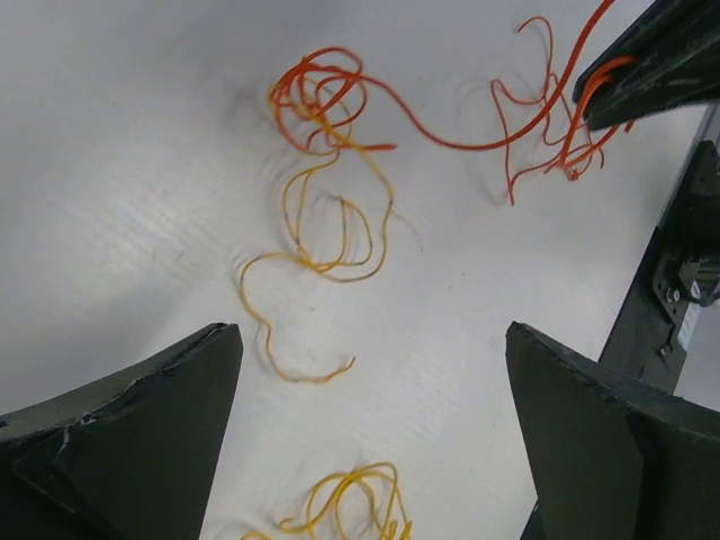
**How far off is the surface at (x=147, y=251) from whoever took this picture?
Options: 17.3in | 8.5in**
8.5in

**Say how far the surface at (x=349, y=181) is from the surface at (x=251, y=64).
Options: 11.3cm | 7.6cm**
7.6cm

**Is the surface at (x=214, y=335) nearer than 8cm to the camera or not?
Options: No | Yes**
No

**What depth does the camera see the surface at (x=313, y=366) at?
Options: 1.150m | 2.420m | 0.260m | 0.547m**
0.260m

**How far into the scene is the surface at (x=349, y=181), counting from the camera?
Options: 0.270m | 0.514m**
0.270m

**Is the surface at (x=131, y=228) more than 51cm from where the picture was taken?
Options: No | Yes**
No

